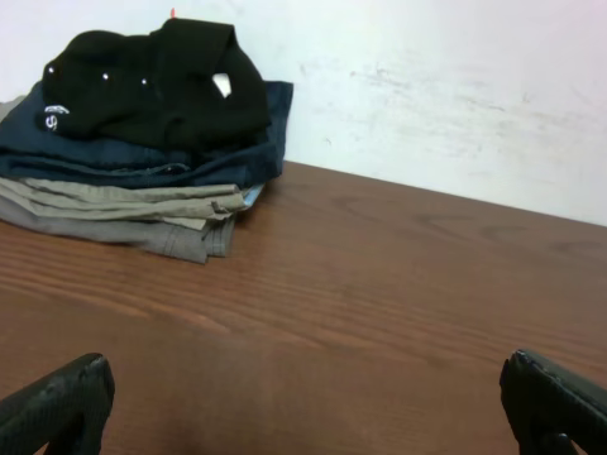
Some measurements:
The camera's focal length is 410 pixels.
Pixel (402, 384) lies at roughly 303 mm from the camera.
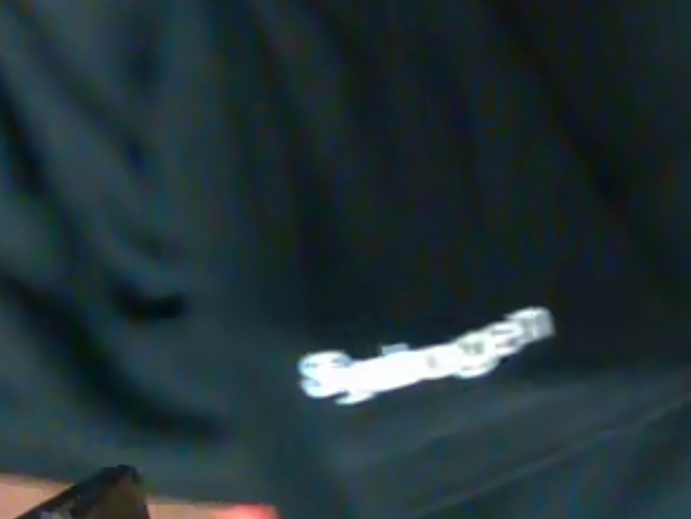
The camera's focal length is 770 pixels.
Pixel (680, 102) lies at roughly 169 mm from the camera.
